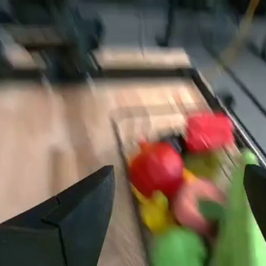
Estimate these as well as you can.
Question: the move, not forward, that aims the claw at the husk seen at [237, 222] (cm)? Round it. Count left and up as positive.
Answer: -7, -12

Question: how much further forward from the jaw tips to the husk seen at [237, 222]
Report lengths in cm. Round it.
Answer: 10

